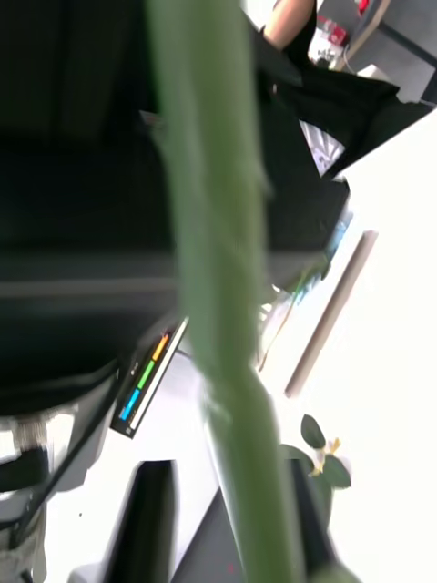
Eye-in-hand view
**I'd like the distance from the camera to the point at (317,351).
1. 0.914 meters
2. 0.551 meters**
2.

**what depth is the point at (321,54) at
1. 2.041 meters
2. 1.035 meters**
1.

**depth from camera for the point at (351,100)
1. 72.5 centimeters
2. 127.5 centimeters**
2.

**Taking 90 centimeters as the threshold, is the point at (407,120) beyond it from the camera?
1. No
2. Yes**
2.

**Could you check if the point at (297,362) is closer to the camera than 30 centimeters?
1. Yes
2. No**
2.

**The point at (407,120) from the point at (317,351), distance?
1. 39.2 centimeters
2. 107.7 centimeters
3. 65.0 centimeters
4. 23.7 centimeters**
2.

